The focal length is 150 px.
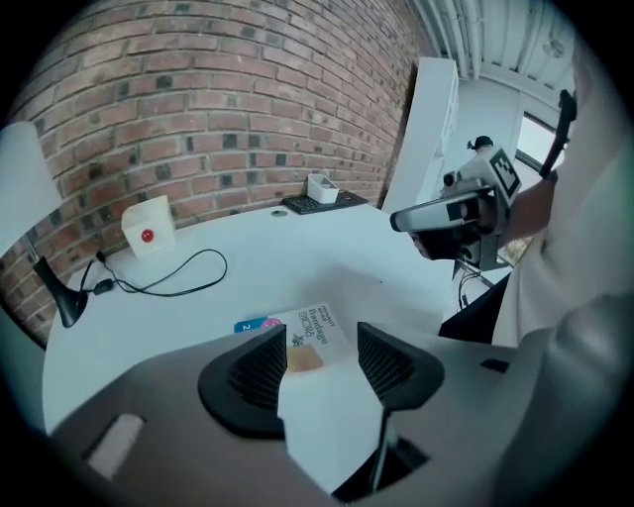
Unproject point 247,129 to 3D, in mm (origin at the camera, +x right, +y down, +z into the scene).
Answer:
(-217, -366, 349)

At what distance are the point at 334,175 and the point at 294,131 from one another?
0.314 m

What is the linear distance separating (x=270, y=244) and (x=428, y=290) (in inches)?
15.47

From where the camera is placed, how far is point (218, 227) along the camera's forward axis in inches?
15.20

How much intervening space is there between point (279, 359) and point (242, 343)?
0.125 feet

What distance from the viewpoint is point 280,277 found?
276 millimetres

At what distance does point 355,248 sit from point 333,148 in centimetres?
51.8

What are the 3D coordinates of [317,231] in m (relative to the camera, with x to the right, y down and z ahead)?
(-0.007, -0.059, 0.441)

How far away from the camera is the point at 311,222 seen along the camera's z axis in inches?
19.01

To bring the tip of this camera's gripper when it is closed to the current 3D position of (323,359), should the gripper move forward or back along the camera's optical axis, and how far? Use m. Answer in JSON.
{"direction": "forward", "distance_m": 0.046}

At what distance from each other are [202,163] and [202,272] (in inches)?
12.30

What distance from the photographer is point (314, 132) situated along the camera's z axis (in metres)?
0.505

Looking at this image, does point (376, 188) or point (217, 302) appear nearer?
point (217, 302)

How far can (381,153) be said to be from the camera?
35.40 inches

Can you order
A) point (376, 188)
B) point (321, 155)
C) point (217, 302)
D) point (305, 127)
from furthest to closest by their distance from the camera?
point (376, 188)
point (321, 155)
point (305, 127)
point (217, 302)

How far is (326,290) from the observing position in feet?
0.878

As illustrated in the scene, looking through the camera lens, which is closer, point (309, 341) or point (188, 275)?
point (309, 341)

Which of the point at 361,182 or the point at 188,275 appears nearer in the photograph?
the point at 188,275

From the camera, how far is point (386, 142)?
863 mm

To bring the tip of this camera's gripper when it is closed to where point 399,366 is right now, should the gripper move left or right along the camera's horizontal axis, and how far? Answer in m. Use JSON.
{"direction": "right", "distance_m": 0.033}

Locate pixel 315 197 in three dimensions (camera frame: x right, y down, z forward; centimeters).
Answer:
(-1.8, -22.3, 60.2)

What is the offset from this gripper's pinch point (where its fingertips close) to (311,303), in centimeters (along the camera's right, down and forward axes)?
(-2.2, 3.4, 13.1)

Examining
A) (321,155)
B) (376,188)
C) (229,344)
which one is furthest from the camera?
(376,188)

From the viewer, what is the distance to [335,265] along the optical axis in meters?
0.327

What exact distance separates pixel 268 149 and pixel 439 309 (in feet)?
2.152

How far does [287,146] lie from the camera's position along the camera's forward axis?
471 mm

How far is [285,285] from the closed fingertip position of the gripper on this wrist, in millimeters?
168
